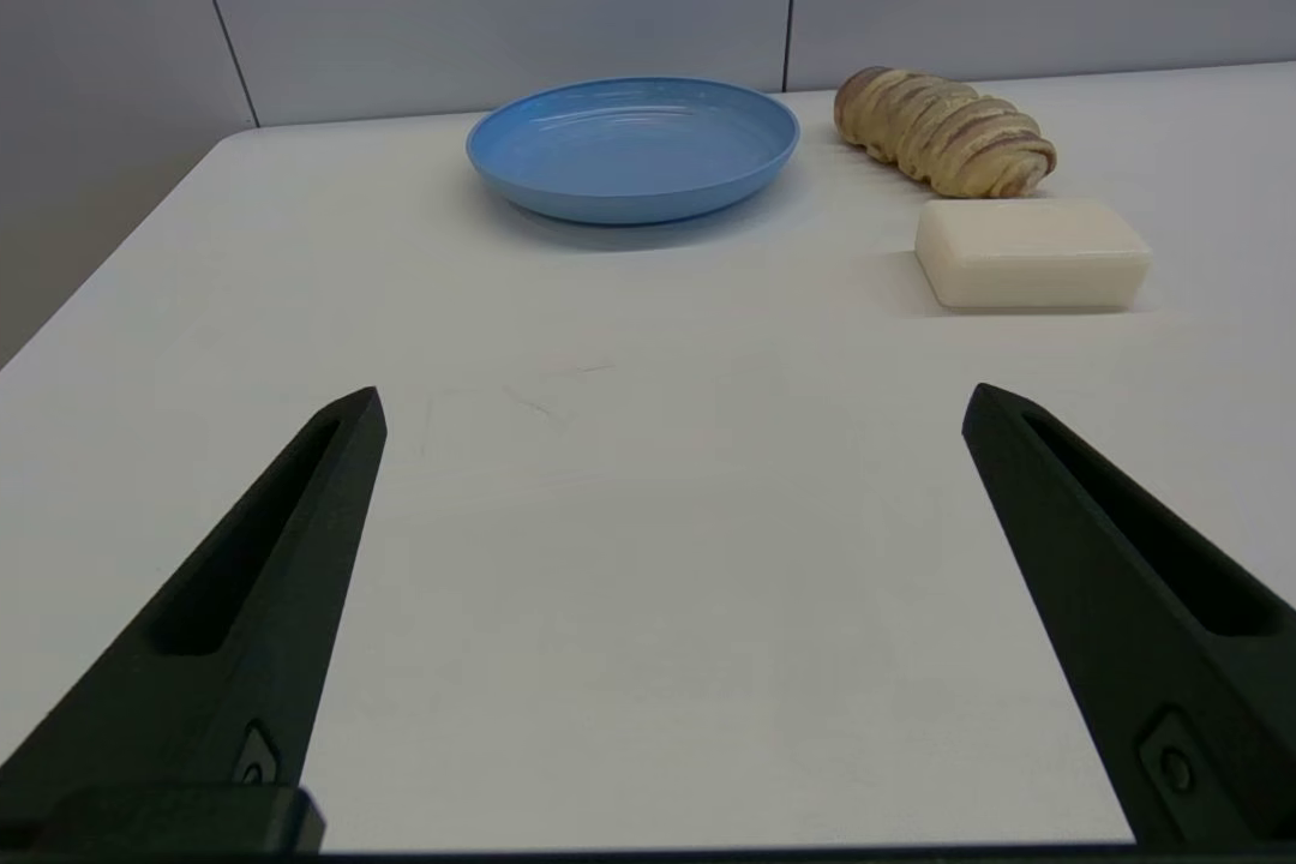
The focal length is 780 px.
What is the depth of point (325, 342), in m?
0.36
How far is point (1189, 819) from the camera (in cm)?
7.3
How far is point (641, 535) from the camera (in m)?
0.26
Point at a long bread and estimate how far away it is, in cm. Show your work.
Location: (946, 132)
Edges: (924, 185), (964, 85)
Apparent size = √((964 - 924)² + (185 - 85)²) = 108 px
True size ≈ 6.1 cm
Distance from the camera = focal length × true size / apparent size = 780 × 6.1 / 108 = 44.1 cm
